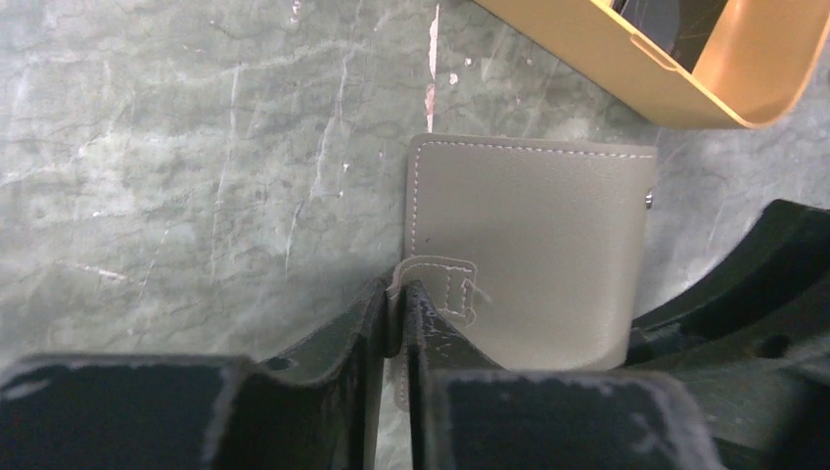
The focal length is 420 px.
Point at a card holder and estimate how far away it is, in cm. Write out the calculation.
Position in the image: (534, 245)
Opposite edges: (404, 236), (639, 265)
Size in pixels = sqrt((639 - 404)^2 + (265 - 236)^2) = 237 px
Actual size: about 8.0 cm
Distance from the camera = focal length * actual size / size in pixels = 420 * 8.0 / 237 = 14.2 cm
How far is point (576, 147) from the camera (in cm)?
13.3
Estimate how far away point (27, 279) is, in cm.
11.4
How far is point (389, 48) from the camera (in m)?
0.144
